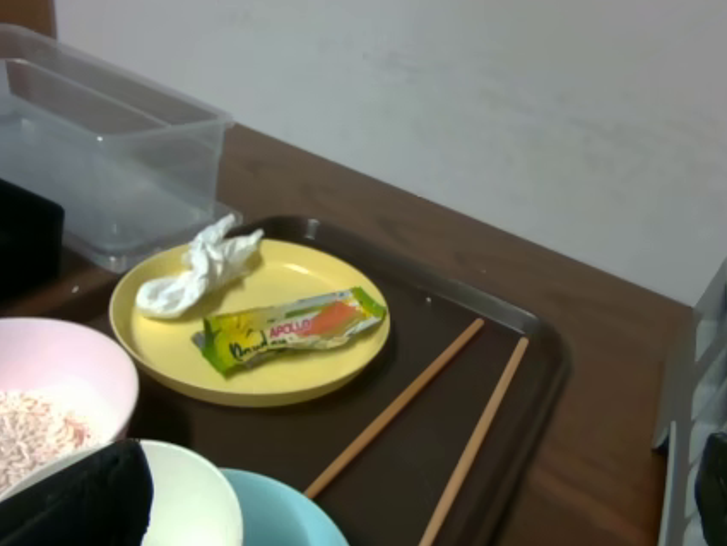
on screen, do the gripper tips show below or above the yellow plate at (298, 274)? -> below
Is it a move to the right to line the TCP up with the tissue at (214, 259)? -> nope
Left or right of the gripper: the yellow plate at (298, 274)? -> left
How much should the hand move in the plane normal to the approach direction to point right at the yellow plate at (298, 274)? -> left by 95 millimeters / down by 110 millimeters
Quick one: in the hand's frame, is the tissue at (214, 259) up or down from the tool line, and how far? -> down by 78 millimeters
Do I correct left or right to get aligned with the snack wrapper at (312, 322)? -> left
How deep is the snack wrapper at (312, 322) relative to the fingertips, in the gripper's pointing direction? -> 274 millimeters
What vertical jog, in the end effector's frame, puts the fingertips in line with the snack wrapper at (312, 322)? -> down by 117 millimeters
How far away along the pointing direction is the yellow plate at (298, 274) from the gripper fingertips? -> 341 millimeters
